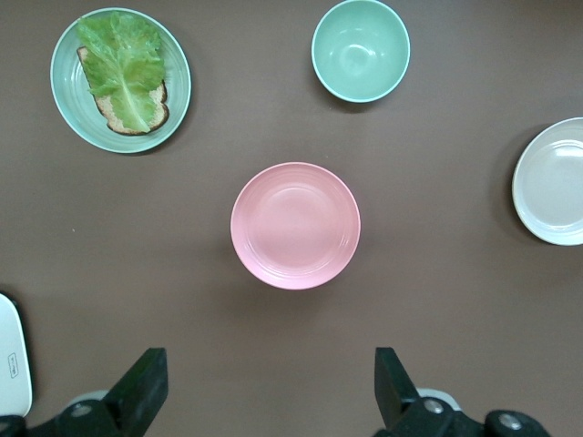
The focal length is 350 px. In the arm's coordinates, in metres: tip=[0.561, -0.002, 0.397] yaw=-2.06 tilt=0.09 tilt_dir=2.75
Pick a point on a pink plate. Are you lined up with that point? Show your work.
Pink plate: pixel (296, 227)
Going straight down, the gripper lands at: (285, 216)
Gap right in the image ≈ 0.017 m
Gap up in the image ≈ -0.017 m
Image right, in the arm's axes = (cos(yaw), sin(yaw)) = (cos(-2.06), sin(-2.06)) = (-0.470, -0.883)
Image up, in the arm's axes = (-sin(yaw), cos(yaw)) = (0.883, -0.470)
Move = gap right * image right + gap up * image up = 0.017 * (-0.470, -0.883) + (-0.017) * (0.883, -0.470) = (-0.023, -0.007) m
Goal = tip + move = (0.561, -0.002) + (-0.023, -0.007) = (0.538, -0.009) m
Length of the move = sqrt((-0.023)^2 + (-0.007)^2) = 0.024 m
Lined up (within 0.02 m)? 0.024 >= 0.02, so no
